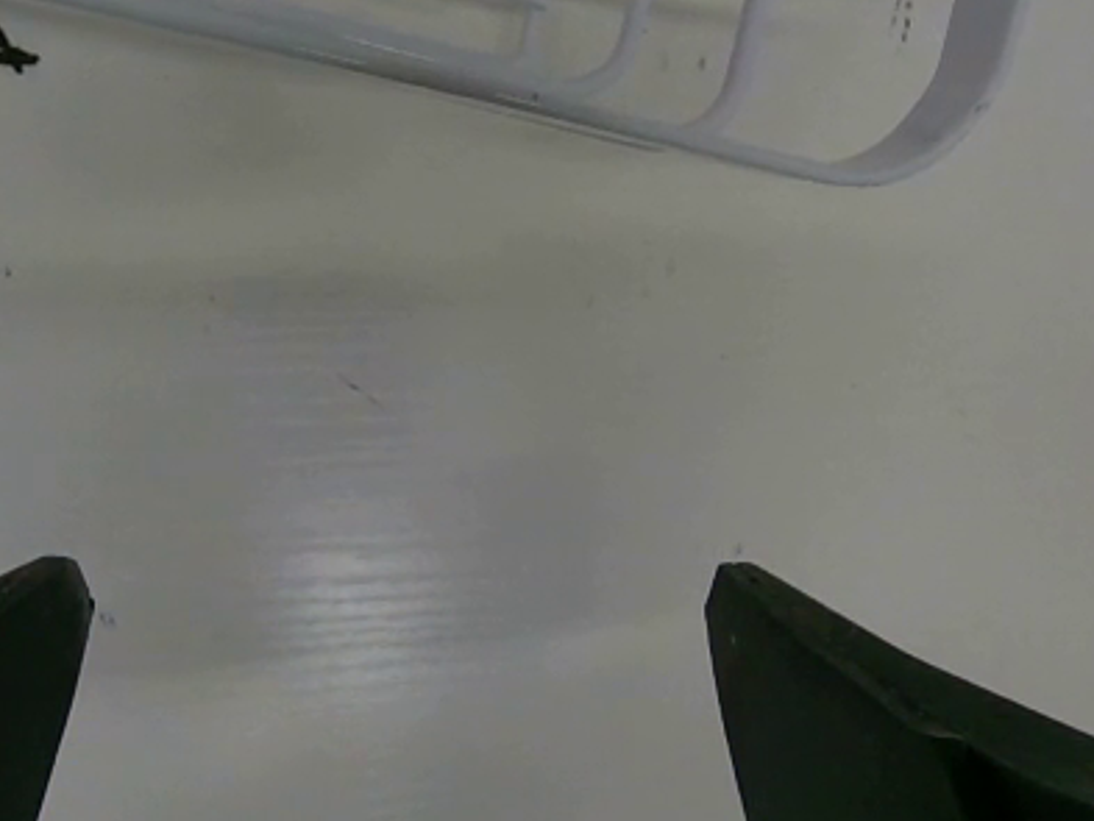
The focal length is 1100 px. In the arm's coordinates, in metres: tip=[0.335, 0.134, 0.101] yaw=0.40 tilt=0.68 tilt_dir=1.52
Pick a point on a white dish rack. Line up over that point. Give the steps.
White dish rack: at (446, 15)
Going straight down, the gripper lands at: (272, 432)
Gap right in the image ≈ 0.038 m
Gap up in the image ≈ 0.084 m
Image right, in the arm's axes = (cos(yaw), sin(yaw)) = (cos(0.40), sin(0.40)) = (0.921, 0.389)
Image up, in the arm's axes = (-sin(yaw), cos(yaw)) = (-0.389, 0.921)
Move = gap right * image right + gap up * image up = 0.038 * (0.921, 0.389) + 0.084 * (-0.389, 0.921) = (0.002, 0.092) m
Target = tip + move = (0.335, 0.134) + (0.002, 0.092) = (0.337, 0.226) m
Distance to move = sqrt(0.002^2 + 0.092^2) = 0.092 m
Lined up already (within 0.02 m)? 0.092 >= 0.02, so no
